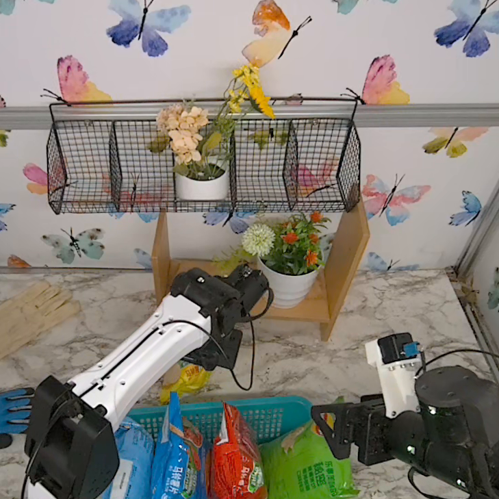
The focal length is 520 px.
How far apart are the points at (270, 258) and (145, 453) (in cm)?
45.4
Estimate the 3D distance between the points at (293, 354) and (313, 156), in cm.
39.9
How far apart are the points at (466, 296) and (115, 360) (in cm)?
98.2
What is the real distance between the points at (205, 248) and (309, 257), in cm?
27.0
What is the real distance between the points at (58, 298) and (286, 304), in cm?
50.8
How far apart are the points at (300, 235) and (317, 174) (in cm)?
15.6
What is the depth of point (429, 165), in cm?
104.5
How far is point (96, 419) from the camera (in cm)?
51.6
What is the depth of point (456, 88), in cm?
93.5
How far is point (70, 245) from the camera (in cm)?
121.2
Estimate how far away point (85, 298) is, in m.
1.19
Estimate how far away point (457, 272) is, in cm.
125.8
